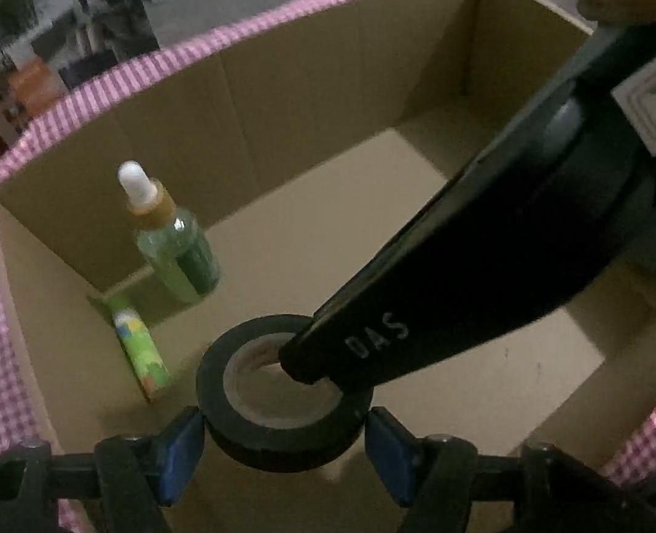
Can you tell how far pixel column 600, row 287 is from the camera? 24.1 centimeters
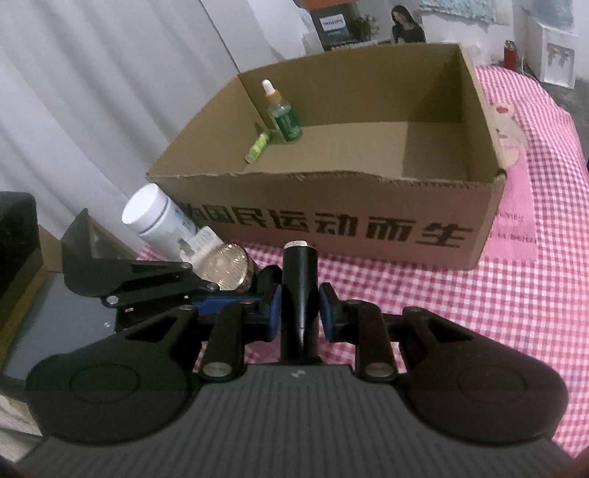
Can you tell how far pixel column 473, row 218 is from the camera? 14.4 centimeters
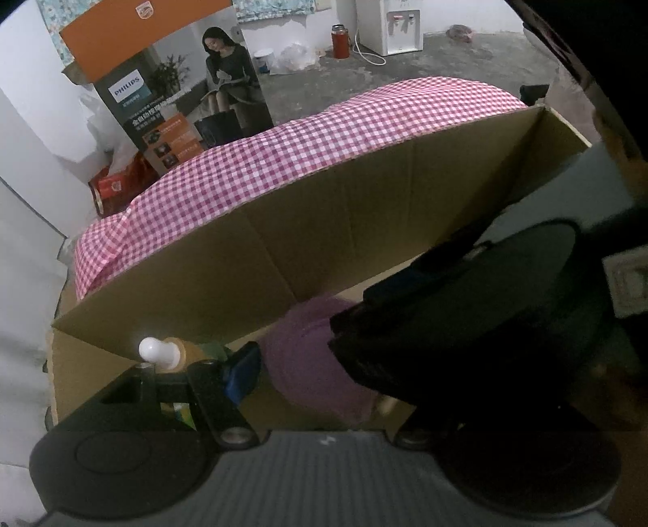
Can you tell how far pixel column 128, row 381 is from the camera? 7.5 centimeters
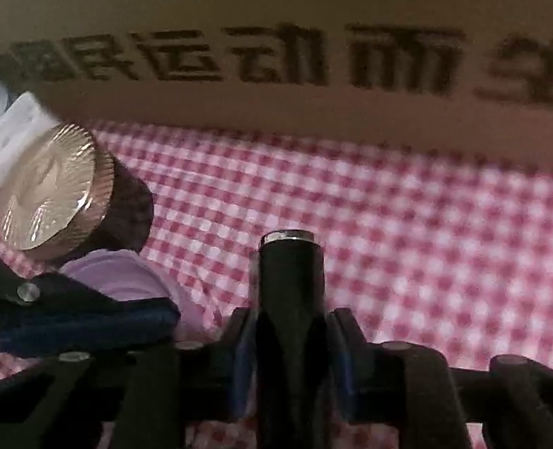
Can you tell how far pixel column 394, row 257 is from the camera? 18.0 centimeters
